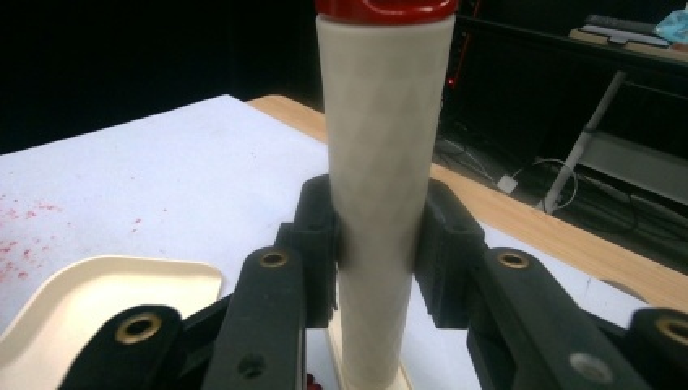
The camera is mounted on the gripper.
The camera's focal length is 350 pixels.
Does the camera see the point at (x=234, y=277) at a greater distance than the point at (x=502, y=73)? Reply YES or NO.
NO
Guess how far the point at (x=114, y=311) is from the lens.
Around 235 mm
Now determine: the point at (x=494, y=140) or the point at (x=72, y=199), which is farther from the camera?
The point at (x=494, y=140)
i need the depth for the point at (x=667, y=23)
Around 925 mm
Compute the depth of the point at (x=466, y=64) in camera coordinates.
Around 1735 mm
